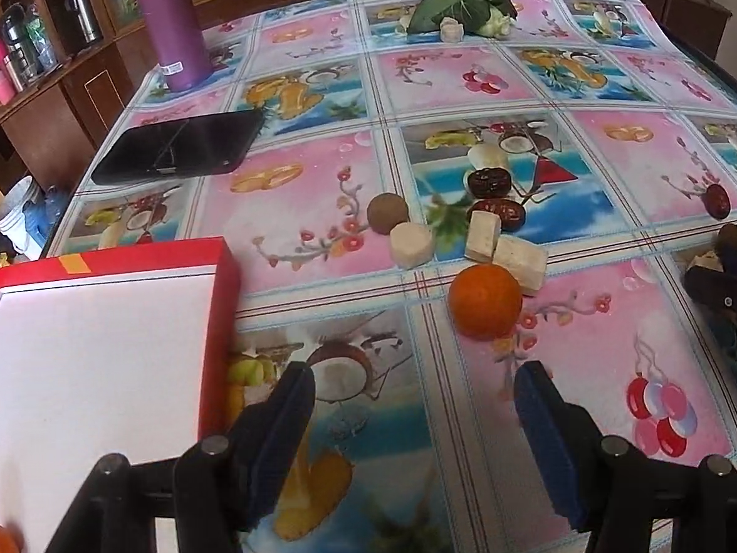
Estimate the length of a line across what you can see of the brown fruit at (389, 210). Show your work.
True span ≈ 2.4 cm
Endpoints: (369, 224), (405, 200)
Apparent span = √((405 - 369)² + (224 - 200)²) = 43 px
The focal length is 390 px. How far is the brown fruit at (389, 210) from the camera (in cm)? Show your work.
Distance = focal length × true span / apparent span = 390 × 2.4 / 43 = 21.8 cm
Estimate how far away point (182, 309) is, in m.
0.186
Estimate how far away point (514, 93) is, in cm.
30.5
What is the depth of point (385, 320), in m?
0.187
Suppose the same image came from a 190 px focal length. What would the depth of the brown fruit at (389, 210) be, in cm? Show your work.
Distance = focal length × true span / apparent span = 190 × 2.4 / 43 = 10.6 cm
